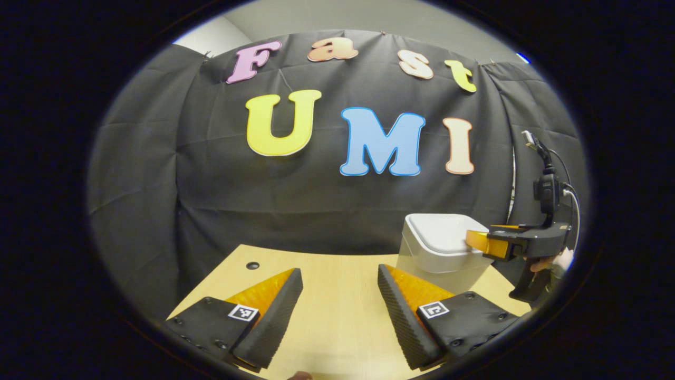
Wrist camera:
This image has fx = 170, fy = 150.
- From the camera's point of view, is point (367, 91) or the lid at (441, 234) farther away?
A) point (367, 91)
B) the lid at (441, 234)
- A
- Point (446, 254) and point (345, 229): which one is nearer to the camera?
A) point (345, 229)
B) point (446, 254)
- B
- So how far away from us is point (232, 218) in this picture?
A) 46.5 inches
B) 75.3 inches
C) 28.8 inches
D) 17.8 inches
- C
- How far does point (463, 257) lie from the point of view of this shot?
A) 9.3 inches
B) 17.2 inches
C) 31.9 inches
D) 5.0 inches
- A
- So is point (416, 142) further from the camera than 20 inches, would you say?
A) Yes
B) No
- A
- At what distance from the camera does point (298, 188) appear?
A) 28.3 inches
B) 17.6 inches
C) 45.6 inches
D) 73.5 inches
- A
